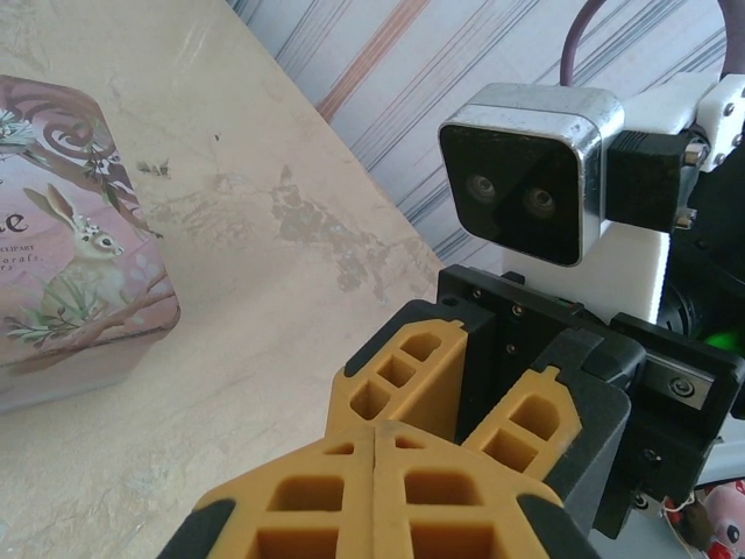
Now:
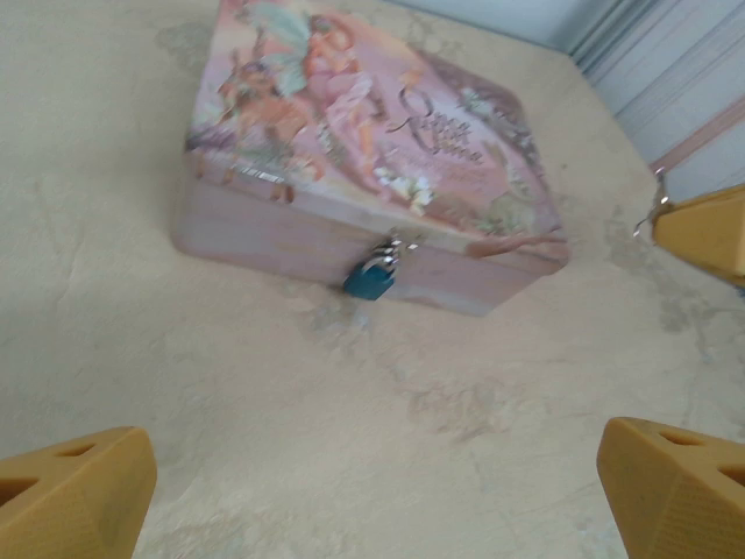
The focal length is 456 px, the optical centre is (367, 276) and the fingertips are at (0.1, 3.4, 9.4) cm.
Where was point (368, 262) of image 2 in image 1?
out of view
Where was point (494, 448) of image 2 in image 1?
[159, 538]
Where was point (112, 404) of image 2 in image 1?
out of view
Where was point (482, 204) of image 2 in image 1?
[29, 296]
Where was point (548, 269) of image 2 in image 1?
[157, 336]
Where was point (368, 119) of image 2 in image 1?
out of view
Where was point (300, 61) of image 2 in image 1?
out of view
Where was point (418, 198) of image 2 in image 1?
out of view
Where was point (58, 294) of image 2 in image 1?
out of view
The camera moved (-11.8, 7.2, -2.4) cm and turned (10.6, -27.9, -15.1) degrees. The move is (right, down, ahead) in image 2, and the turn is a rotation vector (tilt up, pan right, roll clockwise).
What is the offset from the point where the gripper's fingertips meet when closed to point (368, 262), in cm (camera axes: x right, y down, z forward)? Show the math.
Match in image 1: out of view, so can't triangulate
Depth by eye ≈ 27.0 cm
Right of the camera = (x − centre x) × depth ÷ focal length = (368 − 367) × 27.0 ÷ 456 = 0.1 cm
Down from the camera = (y − centre y) × depth ÷ focal length = (262 − 276) × 27.0 ÷ 456 = -0.8 cm
Offset = (right, down, depth) − fingertips = (0.1, -0.8, 27.0) − (0.1, 3.4, 9.4) = (0.0, -4.2, 17.6) cm
Between the fingers? no
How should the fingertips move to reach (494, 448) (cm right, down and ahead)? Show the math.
Match in image 1: (159, 538)
Lens distortion: small
Without the rotation = (159, 538) rotated by (-10.6, 27.9, 15.1) degrees = (313, 583)
Parallax in x = 313 − 494 = -181 px
Pixels from centre = 313 − 367 = -54 px
Depth = (focal length × move right − pixels from centre × move ahead) ÷ parallax = (456 × (-11.8) − (-54) × (-2.4)) ÷ (-181) = (-5380.8 − 129.6) ÷ (-181) = -5510.4 ÷ (-181) = 30.4 cm
Right of the camera = (x − centre x) × depth ÷ focal length = (494 − 367) × 30.4 ÷ 456 = 8.5 cm
Down from the camera = (y − centre y) × depth ÷ focal length = (448 − 276) × 30.4 ÷ 456 = 11.5 cm
Offset = (right, down, depth) − fingertips = (8.5, 11.5, 30.4) − (0.1, 3.4, 9.4) = (8.4, 8.1, 21.0) cm
Between the fingers? no
